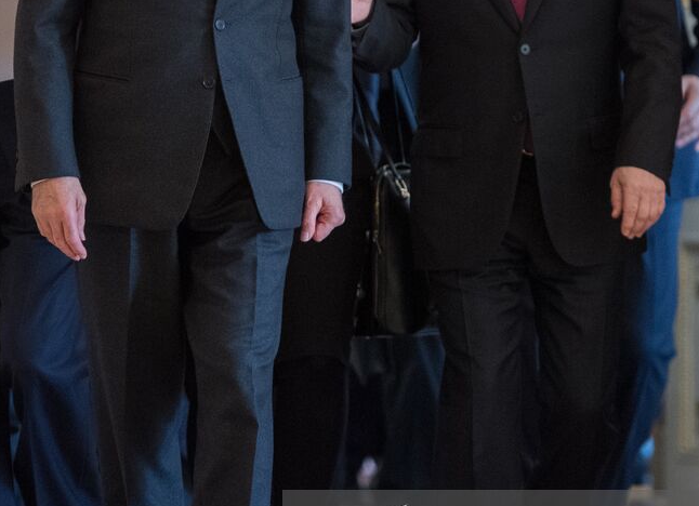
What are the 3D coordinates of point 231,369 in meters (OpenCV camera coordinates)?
(-0.20, 0.20, 6.93)

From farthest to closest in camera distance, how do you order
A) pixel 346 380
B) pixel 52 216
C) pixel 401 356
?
pixel 401 356 > pixel 346 380 > pixel 52 216

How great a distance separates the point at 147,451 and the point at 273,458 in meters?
0.96

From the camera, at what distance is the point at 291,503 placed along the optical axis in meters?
8.26

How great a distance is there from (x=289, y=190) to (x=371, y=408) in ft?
11.7

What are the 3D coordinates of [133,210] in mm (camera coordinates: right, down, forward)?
(-371, -73, 6957)

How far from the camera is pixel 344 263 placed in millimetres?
8153

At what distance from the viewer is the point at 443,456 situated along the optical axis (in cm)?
781

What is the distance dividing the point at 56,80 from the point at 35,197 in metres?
0.20

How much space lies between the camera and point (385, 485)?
35.0 feet

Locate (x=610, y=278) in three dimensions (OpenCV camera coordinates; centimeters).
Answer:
(50, 5, 771)

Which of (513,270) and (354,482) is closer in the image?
(513,270)

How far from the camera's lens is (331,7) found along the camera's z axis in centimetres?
721

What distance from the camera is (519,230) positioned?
7.71m

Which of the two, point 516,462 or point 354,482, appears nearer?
point 516,462

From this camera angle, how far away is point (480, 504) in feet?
25.1

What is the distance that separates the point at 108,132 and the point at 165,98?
130 millimetres

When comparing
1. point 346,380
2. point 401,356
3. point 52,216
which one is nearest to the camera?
point 52,216

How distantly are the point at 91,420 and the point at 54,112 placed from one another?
141 cm

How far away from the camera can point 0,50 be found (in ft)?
25.2

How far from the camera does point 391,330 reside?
7.97 metres

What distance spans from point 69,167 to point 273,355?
50 cm
